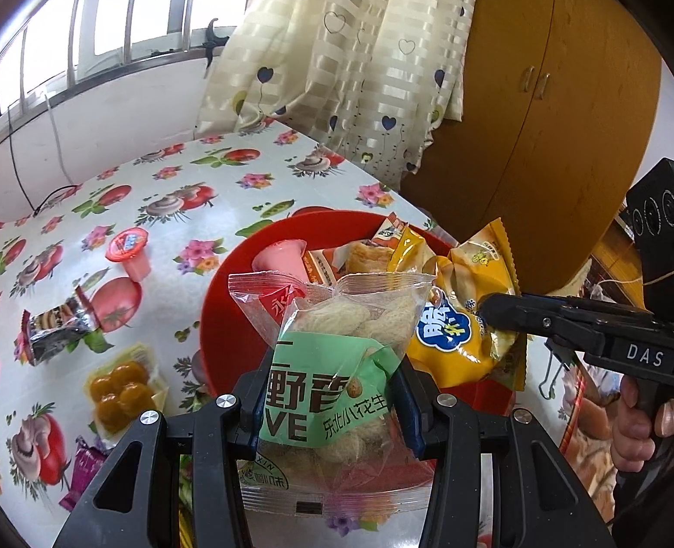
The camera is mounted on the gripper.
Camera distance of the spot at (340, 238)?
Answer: ~24.4 centimetres.
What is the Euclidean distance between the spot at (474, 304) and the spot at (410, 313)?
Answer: ~6.0 centimetres.
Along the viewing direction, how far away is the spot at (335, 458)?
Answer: ~6.9 centimetres.
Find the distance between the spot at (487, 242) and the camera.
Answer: ~13.8 centimetres.
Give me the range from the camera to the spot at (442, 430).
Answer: ~6.6 centimetres.
